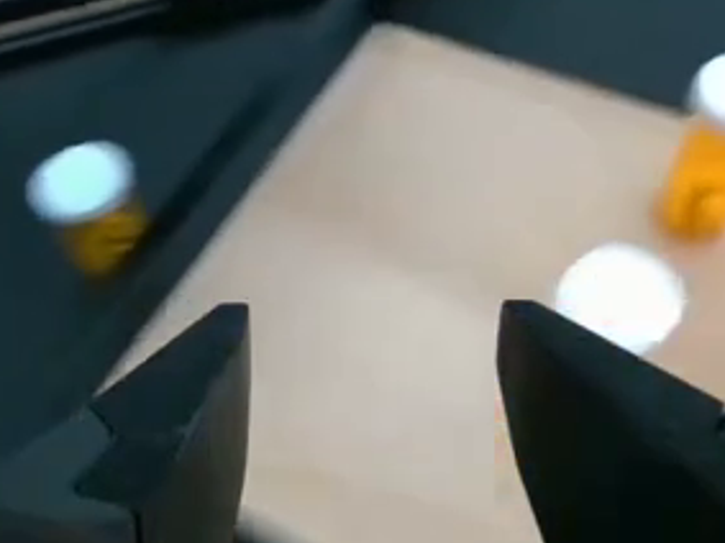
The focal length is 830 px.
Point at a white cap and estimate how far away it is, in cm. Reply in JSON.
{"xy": [623, 298], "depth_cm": 19.3}
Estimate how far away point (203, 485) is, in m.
0.076
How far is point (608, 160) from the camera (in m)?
0.290
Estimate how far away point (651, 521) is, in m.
0.069
